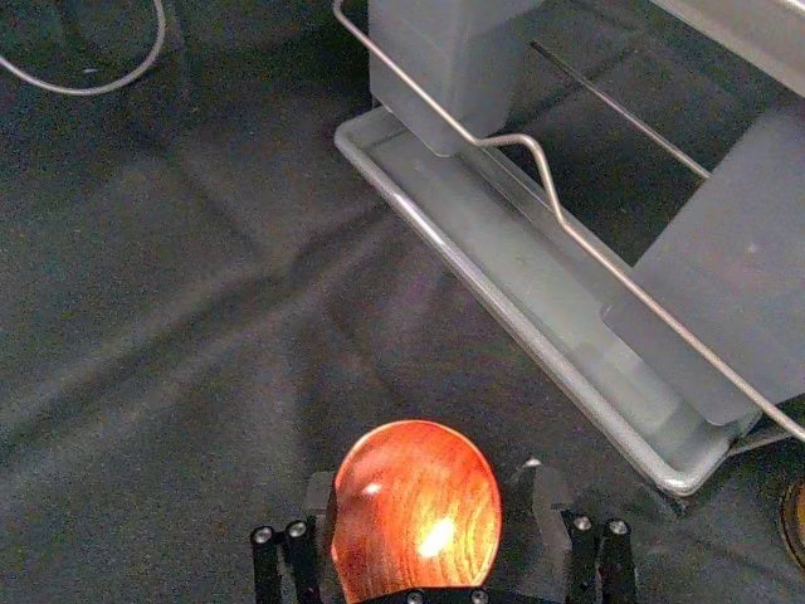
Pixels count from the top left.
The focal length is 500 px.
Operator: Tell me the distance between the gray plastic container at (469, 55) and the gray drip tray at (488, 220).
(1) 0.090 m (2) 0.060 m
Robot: (1)
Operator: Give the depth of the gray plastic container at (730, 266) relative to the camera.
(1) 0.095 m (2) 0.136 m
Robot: (2)
